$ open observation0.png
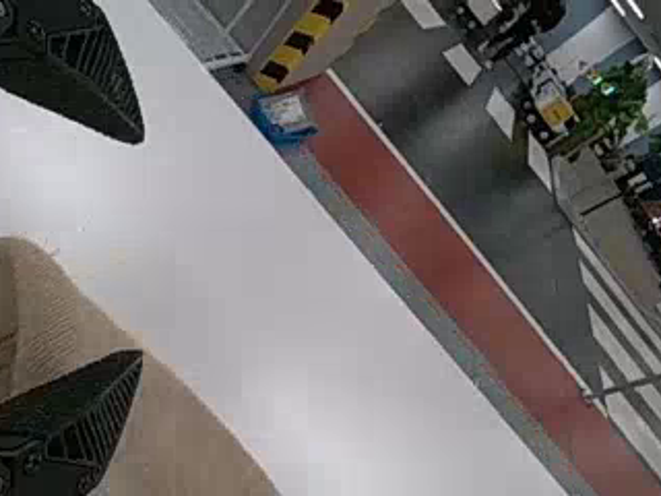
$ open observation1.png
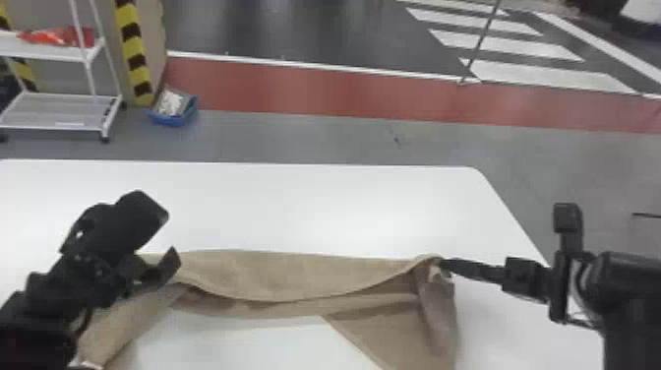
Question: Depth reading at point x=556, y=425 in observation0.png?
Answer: ~2.6 m.

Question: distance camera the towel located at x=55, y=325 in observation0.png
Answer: ~0.2 m.

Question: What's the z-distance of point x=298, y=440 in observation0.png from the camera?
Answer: ~0.3 m.

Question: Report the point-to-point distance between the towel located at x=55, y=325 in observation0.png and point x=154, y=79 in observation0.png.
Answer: ~0.3 m.

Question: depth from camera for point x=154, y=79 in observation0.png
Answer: ~0.4 m.

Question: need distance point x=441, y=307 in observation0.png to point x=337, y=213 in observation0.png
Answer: ~0.8 m.

